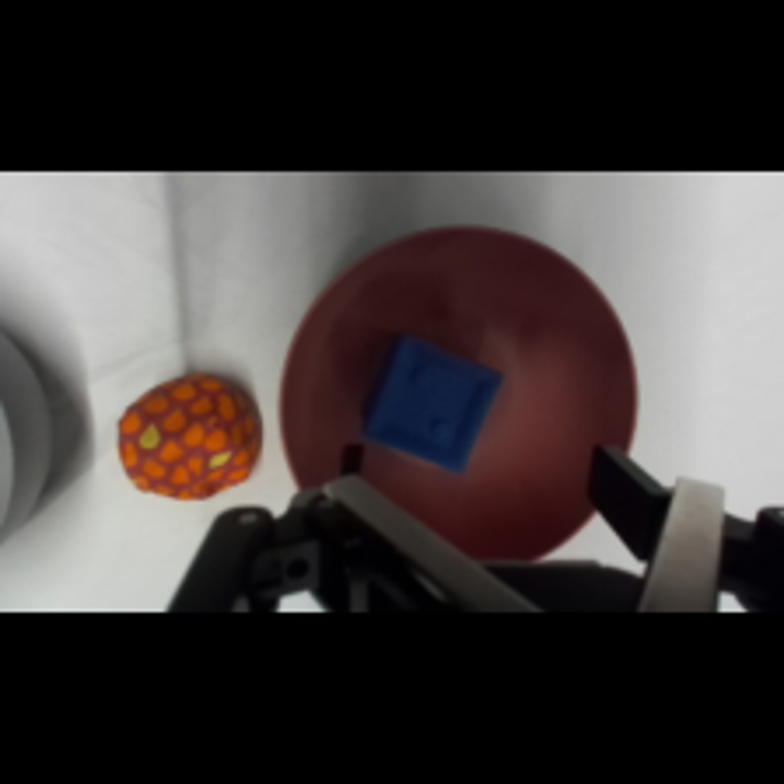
- Name the side of the orange ball where the blue cube @ 432,404 isn't, left or right.
= left
- Which way could the blue cube @ 432,404 slide in the image and risk hitting the orange ball, right or left?
= left
